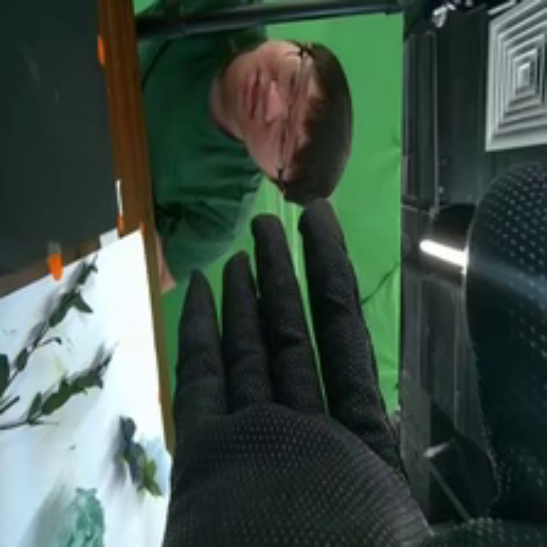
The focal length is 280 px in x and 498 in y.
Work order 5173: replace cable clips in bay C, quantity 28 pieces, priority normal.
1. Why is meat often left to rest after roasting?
Resting helps the meat hold on to more of its juices when it is cut.
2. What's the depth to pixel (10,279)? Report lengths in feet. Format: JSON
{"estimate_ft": 0.6}
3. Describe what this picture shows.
A black textured glove-like hand reaches into view in front of a person with glasses and a green backdrop, with artificial-looking flowers and leafy stems on a white surface to the left.
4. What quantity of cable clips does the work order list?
28 pieces
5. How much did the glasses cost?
The photo can't tell us what the glasses cost.
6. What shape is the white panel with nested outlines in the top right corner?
Roughly square
